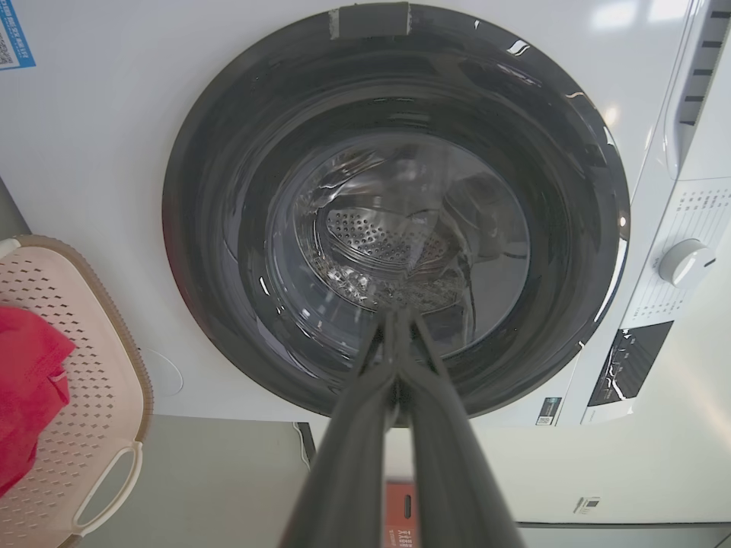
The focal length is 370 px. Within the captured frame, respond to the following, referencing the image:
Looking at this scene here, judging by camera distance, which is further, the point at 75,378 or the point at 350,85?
the point at 75,378

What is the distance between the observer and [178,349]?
20.69 inches

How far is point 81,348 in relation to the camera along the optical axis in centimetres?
44.5

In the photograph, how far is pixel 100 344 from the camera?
0.44m

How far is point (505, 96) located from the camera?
285 millimetres

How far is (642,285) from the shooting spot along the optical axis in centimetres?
38.6

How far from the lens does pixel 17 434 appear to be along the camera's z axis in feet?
1.26

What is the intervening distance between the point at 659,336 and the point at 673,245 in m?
0.14

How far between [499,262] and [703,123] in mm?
222

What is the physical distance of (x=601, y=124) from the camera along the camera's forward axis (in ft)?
0.93

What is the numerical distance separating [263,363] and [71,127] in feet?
1.01

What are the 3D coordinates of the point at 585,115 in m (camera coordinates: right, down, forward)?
(0.180, -0.131, 0.281)

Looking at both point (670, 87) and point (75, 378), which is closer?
point (670, 87)

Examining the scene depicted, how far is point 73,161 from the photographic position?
38.7 cm

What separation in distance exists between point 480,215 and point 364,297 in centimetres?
18.2

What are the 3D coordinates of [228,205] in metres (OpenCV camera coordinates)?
(-0.135, -0.068, 0.372)

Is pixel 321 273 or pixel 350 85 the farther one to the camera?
pixel 321 273
